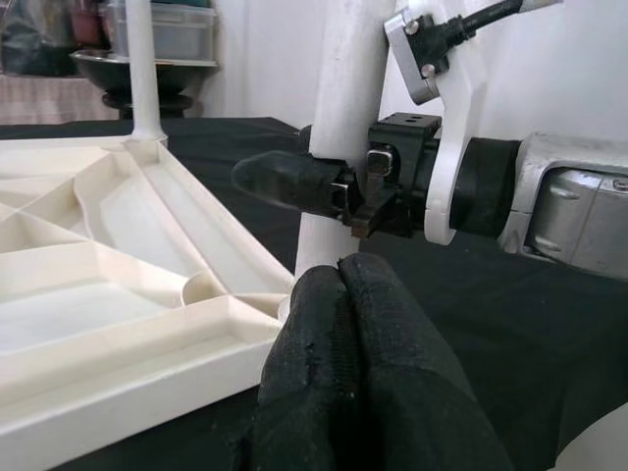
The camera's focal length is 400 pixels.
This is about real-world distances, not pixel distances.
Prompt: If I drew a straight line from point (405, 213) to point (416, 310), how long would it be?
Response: 12.8 centimeters

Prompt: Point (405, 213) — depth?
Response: 19.4 centimeters

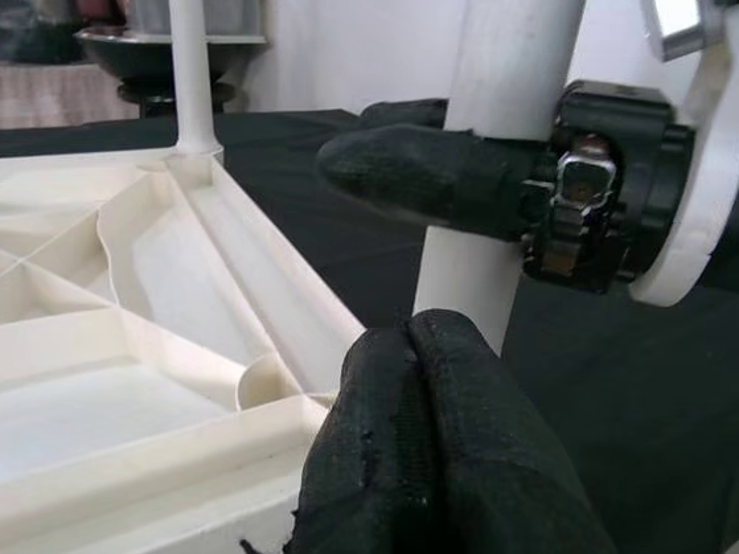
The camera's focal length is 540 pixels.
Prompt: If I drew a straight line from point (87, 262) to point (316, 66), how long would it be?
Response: 75.7 centimeters

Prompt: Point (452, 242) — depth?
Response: 17.0 centimeters

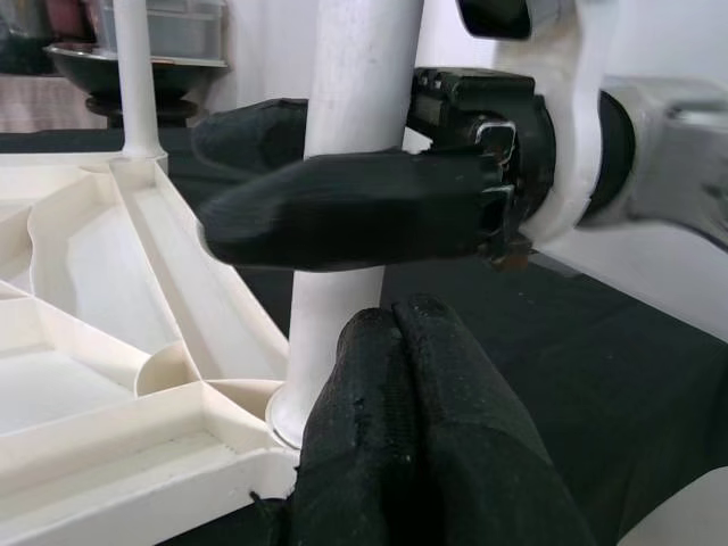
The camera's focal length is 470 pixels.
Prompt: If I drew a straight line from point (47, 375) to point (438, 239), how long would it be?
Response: 22.7 centimeters

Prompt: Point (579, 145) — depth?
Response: 13.1 centimeters

